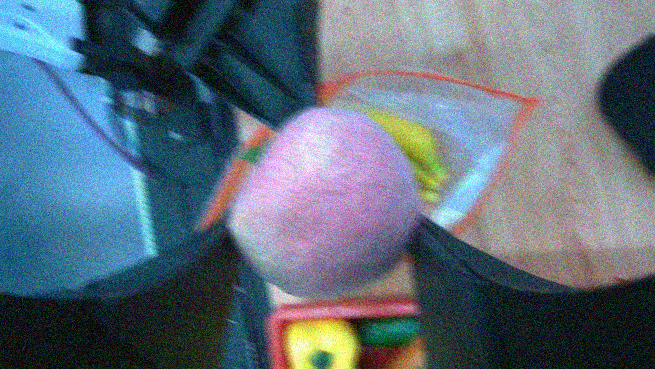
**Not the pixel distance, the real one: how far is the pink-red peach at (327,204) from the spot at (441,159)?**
30.4 cm or so.

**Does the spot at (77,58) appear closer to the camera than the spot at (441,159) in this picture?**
Yes

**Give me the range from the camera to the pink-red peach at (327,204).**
It's 10.9 cm away.

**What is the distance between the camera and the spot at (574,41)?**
Around 35.9 cm.

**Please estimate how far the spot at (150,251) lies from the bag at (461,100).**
Roughly 45.4 cm in a straight line.

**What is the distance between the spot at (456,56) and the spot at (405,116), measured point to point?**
That's roughly 9.1 cm.

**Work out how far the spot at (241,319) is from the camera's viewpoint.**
Looks like 43.6 cm.

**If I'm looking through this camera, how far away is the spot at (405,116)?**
Depth: 38.9 cm.

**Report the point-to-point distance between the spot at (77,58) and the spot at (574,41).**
That's roughly 51.2 cm.

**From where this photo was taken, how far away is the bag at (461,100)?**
38.3 cm or so.

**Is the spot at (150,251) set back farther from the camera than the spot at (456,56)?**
Yes

